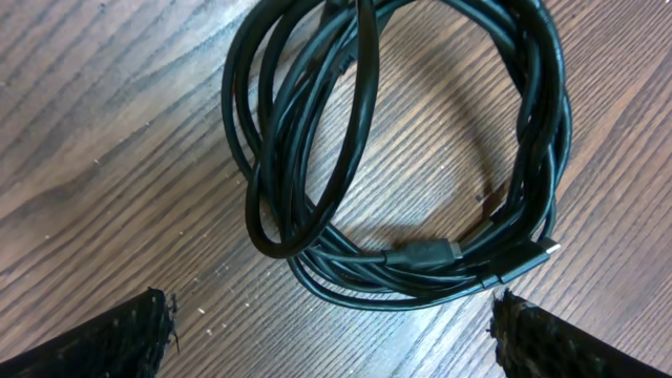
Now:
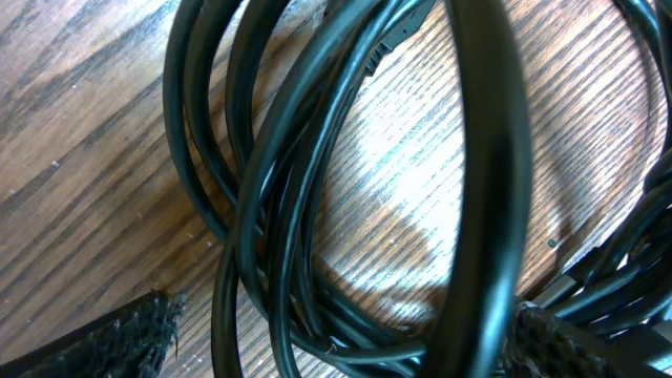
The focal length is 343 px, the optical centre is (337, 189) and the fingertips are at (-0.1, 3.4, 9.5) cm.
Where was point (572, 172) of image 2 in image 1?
[488, 147]
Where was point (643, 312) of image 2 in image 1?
[528, 232]
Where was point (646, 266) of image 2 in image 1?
[529, 200]
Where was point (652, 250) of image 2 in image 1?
[532, 190]
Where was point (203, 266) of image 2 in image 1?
[232, 198]
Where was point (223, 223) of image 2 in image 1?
[248, 166]
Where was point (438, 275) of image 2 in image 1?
[395, 217]
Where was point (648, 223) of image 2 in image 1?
[523, 167]
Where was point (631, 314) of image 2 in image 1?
[523, 235]
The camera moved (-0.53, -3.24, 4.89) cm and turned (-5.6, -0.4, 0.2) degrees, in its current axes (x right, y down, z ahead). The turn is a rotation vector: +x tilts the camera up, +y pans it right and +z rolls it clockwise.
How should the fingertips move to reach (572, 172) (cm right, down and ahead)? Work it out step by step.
Same point in image 1: (488, 147)
Lens distortion: small
Corrected for the turn = (488, 147) rotated by (5.6, 0.4, -0.2) degrees = (493, 112)
Parallax in x = 493 - 572 = -79 px
Pixels from centre = 493 - 337 = 156 px
Depth = (focal length × move right - pixels from centre × move ahead) / parallax = (343 × (-0.53) - 156 × 4.89) / (-79) = (-181.79 - 762.84) / (-79) = -944.63 / (-79) = 12.0 cm
Right of the camera ≈ 8.4 cm
Down from the camera ≈ -0.6 cm
From the fingertips = (right, down, depth) - fingertips = (8.4, -0.6, 12.0) - (-0.1, 3.4, 9.5) = (8.5, -4.0, 2.5) cm
Between the fingers? no
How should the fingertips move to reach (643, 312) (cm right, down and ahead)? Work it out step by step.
Same point in image 1: (528, 232)
Lens distortion: small
Corrected for the turn = (528, 232) rotated by (5.6, 0.4, -0.2) degrees = (530, 198)
Parallax in y = 198 - 312 = -114 px
Pixels from centre = 198 - 189 = 9 px
Depth = (focal length × move down - pixels from centre × move ahead) / parallax = (343 × (-3.24) - 9 × 4.89) / (-114) = (-1111.32 - 44.01) / (-114) = -1155.33 / (-114) = 10.1 cm
Right of the camera = (x - centre x) × depth / focal length = (643 - 337) × 10.1 / 343 = 9.0 cm
Down from the camera = (y - centre y) × depth / focal length = (312 - 189) × 10.1 / 343 = 3.6 cm
From the fingertips = (right, down, depth) - fingertips = (9.0, 3.6, 10.1) - (-0.1, 3.4, 9.5) = (9.1, 0.2, 0.6) cm
Between the fingers? no
